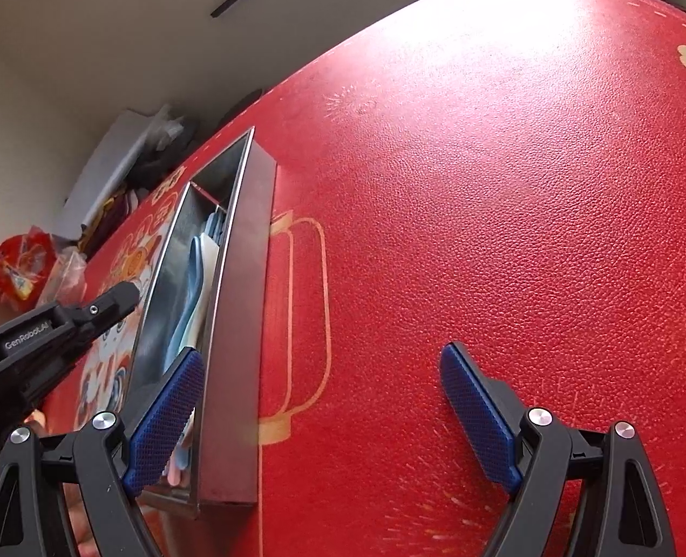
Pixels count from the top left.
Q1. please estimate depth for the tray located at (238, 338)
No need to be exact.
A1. Around 17 centimetres.

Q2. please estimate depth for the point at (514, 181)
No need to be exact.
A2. Around 14 centimetres.

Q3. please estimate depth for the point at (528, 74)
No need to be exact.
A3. Around 16 centimetres.

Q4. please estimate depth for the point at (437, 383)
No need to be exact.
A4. Around 12 centimetres.

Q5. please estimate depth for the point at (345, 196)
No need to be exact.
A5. Around 21 centimetres.

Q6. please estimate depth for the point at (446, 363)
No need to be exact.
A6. Around 11 centimetres.

